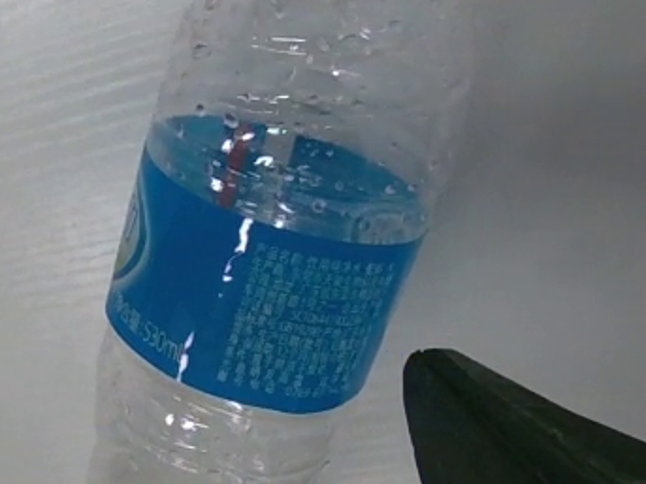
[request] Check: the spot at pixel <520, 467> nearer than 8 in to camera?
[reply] yes
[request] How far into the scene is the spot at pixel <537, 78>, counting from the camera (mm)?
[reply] 195 mm
